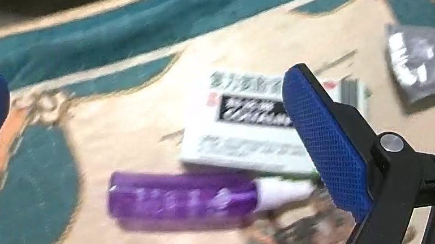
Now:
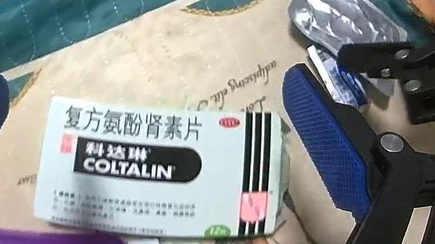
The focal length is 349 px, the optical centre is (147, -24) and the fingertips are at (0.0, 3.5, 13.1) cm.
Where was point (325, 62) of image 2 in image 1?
[392, 54]
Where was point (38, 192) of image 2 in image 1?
[185, 140]
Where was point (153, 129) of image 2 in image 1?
[276, 88]
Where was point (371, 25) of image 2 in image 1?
[423, 29]
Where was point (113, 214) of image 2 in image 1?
[248, 153]
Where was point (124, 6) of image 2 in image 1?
[246, 7]
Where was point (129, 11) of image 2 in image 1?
[250, 10]
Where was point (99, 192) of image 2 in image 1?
[237, 135]
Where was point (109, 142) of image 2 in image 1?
[245, 97]
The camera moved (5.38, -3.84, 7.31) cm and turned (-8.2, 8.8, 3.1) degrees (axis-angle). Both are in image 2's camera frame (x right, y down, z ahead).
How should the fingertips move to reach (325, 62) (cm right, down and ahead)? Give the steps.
Match in image 1: (392, 54)
Lens distortion: significant, but it mostly cancels in the depth
Corrected for the turn = (392, 54) rotated by (8.2, -8.8, -3.1) degrees = (318, -12)
Disparity in y = -12 - 62 = -74 px
Pixels from centre = -12 - (-24) = 12 px
Depth = (focal length * move down - pixels from centre * move ahead) / disparity = (349 * (-3.84) - 12 * 7.31) / (-74) = (-1340.16 - 87.72) / (-74) = -1427.88 / (-74) = 19.3 cm
Right of the camera: about 11.1 cm
Down from the camera: about 5.4 cm
From the fingertips = (right, down, depth) - fingertips = (11.1, 5.4, 19.3) - (0.0, 3.5, 13.1) = (11.1, 1.9, 6.2) cm
Would the fingertips close on that exact spot? no
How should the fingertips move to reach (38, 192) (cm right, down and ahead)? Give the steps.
Match in image 1: (185, 140)
Lens distortion: too large to triangulate
Depth by eye: about 14.8 cm
Right of the camera: about -5.6 cm
Down from the camera: about 11.2 cm
From the fingertips = (right, down, depth) - fingertips = (-5.6, 11.2, 14.8) - (0.0, 3.5, 13.1) = (-5.6, 7.7, 1.7) cm
Would the fingertips close on that exact spot? no
